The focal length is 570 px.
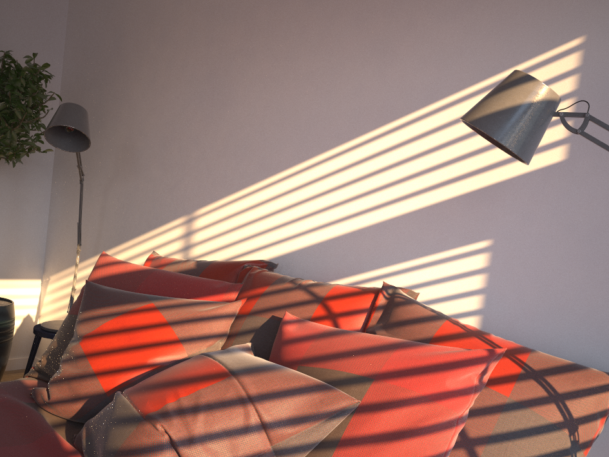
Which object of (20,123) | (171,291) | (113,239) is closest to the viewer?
(171,291)

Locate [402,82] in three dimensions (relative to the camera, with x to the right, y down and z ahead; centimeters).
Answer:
(37, -54, 217)

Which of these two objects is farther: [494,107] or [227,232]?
[227,232]

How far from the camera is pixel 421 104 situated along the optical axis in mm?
2108

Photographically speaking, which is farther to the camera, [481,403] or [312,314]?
[312,314]

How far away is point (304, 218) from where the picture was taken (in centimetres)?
242

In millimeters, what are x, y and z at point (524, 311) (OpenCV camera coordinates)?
(700, 263, 1809)

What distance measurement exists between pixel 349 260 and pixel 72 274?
2.16 m

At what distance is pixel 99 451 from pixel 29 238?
2821mm

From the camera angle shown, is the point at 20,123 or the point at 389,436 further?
the point at 20,123

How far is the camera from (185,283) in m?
2.19

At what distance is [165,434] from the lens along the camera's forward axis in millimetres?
1252

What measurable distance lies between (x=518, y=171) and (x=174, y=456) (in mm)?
1348

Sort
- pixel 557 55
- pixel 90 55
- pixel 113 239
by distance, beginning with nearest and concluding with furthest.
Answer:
pixel 557 55, pixel 113 239, pixel 90 55

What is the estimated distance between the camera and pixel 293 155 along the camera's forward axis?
249cm

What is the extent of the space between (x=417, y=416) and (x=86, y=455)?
0.83 m

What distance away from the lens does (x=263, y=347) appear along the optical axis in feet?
6.23

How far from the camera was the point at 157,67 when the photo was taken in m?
3.18

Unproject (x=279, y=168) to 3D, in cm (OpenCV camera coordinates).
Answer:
(-11, -26, 254)

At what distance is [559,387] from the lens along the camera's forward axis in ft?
4.90

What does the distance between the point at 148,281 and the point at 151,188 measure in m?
1.04

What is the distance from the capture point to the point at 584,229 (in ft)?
5.63

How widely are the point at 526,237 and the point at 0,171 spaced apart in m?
3.21
